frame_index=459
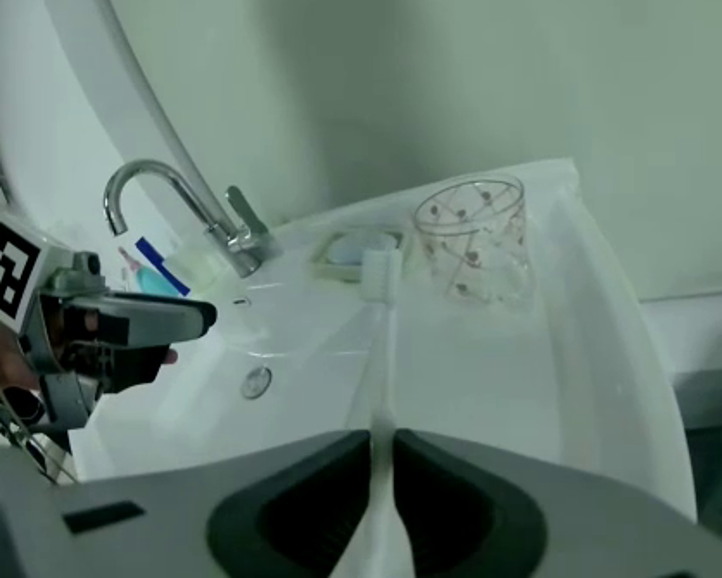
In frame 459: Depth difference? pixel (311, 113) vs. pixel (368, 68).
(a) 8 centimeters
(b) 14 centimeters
a
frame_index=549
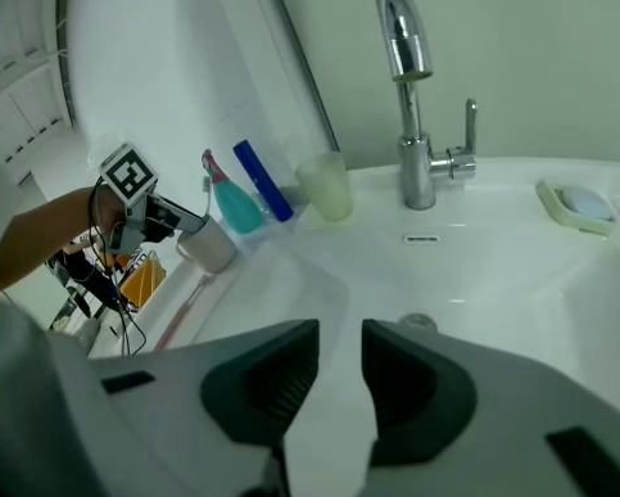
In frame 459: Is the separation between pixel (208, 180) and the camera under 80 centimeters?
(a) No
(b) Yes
b
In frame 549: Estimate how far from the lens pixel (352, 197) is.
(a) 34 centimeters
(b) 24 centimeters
a
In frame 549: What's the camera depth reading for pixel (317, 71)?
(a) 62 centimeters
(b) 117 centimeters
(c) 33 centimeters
c
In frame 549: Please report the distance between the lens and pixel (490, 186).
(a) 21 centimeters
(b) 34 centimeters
a
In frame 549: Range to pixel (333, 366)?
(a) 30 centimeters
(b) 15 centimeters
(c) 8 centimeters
a
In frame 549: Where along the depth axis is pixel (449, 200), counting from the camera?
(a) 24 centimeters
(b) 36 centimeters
a
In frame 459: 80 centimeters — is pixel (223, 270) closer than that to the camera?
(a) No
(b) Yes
b
